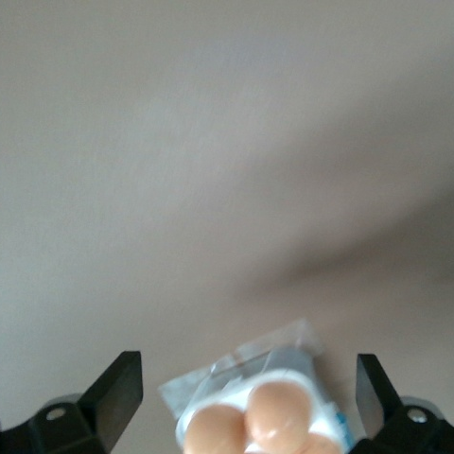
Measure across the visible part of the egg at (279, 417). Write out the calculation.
True size ≈ 4.0 cm
Edges: (245, 417), (310, 417)
Apparent size = 310 - 245 = 65 px
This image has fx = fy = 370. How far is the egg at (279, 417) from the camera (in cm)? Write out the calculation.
Distance = focal length * true size / apparent size = 370 * 4.0 / 65 = 22.8 cm
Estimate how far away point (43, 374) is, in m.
0.292
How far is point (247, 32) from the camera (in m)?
0.217
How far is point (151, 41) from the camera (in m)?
0.224
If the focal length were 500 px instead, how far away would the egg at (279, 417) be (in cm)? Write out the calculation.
Distance = focal length * true size / apparent size = 500 * 4.0 / 65 = 30.8 cm
